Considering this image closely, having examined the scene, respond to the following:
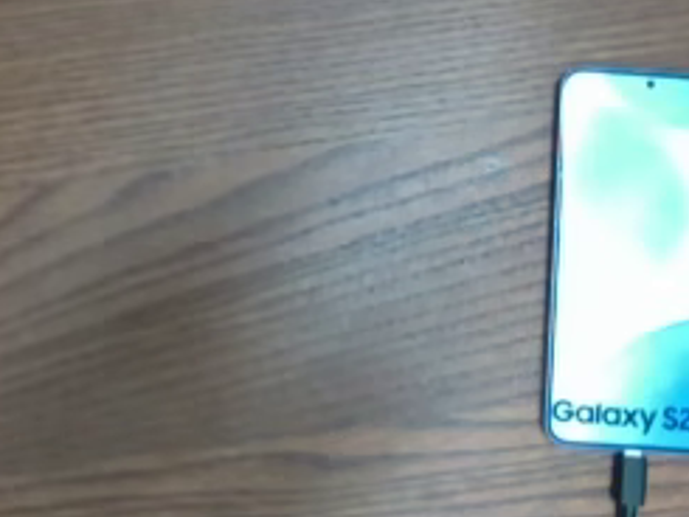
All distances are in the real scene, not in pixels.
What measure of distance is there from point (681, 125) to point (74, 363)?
27.7cm

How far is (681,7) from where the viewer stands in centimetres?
40.5

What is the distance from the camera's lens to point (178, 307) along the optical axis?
0.387m

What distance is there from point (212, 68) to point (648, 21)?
0.192 metres

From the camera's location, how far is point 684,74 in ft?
1.304

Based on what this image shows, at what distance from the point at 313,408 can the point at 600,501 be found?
12.6 centimetres

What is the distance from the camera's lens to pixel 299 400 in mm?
389

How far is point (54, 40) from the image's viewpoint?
0.388 m

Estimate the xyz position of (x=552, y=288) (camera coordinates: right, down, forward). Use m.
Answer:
(0.087, 0.012, 0.392)

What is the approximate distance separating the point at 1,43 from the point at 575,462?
30.5 centimetres

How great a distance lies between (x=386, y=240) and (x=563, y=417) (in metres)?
0.103

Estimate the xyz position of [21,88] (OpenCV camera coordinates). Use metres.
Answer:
(-0.141, -0.074, 0.386)

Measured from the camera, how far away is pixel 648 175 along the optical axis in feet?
1.289

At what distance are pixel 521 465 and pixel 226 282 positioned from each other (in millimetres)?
146

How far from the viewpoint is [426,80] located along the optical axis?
39.7cm

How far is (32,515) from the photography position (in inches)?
14.98

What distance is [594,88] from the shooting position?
1.288 feet

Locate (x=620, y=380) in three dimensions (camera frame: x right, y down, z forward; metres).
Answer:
(0.113, 0.050, 0.390)
